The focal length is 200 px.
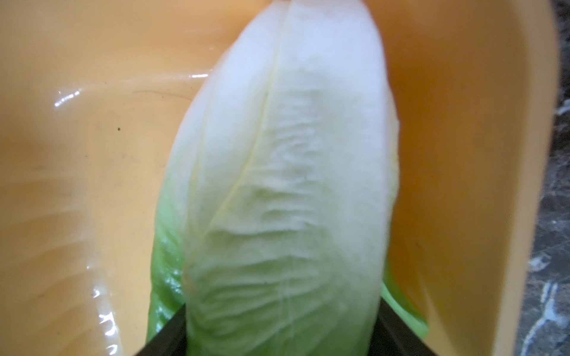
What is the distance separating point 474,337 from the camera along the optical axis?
0.076 meters

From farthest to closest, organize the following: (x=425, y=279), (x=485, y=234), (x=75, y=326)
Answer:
(x=75, y=326) > (x=425, y=279) > (x=485, y=234)

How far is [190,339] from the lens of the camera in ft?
0.214

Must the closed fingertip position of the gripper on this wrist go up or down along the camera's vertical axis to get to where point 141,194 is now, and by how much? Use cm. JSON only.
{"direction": "up", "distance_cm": 3.9}

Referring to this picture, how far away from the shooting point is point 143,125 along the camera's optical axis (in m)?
0.128

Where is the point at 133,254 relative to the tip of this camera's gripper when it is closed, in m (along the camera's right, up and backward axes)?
(-0.112, -0.003, -0.052)

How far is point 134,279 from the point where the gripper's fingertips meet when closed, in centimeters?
12.9

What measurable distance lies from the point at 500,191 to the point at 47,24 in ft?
0.565

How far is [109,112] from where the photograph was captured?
12.7 cm

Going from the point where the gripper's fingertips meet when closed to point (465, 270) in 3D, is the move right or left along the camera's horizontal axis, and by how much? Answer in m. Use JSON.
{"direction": "right", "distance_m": 0.069}

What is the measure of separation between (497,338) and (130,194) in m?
0.197

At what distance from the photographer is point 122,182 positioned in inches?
5.36

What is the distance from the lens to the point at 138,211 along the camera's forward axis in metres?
0.140

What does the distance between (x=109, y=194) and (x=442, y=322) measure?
0.204 m

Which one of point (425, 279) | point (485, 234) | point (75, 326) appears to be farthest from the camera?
point (75, 326)

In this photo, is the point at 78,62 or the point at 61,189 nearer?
the point at 78,62

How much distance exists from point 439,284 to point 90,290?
22.3cm

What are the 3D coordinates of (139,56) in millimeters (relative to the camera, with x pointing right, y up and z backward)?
(-73, 57, -101)

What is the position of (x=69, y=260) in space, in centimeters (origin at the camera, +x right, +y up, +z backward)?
(-14.8, -5.4, -13.7)

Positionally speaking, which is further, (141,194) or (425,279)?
(141,194)

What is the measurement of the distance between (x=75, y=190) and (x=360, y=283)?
180 millimetres

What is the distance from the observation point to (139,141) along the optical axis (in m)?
0.130

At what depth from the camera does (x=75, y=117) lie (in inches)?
4.93

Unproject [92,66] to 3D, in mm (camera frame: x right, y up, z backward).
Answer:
(-101, 54, -105)

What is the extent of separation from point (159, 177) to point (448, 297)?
0.169 m

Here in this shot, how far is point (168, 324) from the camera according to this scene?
6.6 cm
